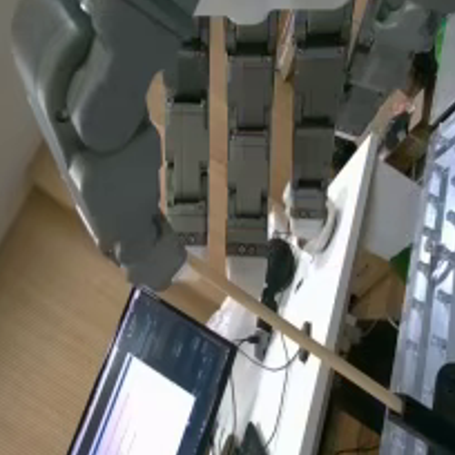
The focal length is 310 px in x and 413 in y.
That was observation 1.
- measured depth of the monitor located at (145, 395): 0.81 m
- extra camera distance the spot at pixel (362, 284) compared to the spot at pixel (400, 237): 1.31 m
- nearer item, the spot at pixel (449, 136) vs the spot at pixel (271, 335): the spot at pixel (449, 136)
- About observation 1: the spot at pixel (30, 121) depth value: 2.16 m
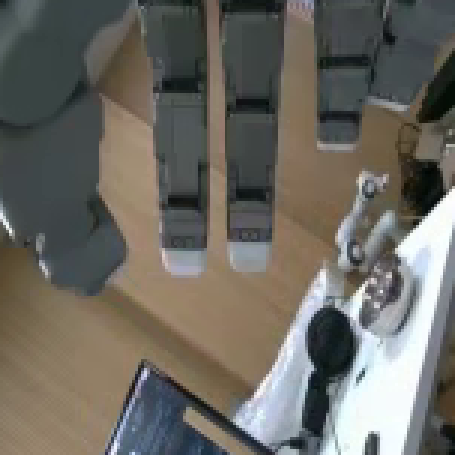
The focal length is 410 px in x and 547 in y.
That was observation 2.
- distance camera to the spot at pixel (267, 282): 2.57 m
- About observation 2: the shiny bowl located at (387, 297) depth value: 0.66 m
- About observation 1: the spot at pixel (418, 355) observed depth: 0.22 m
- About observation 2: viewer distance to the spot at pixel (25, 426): 2.33 m
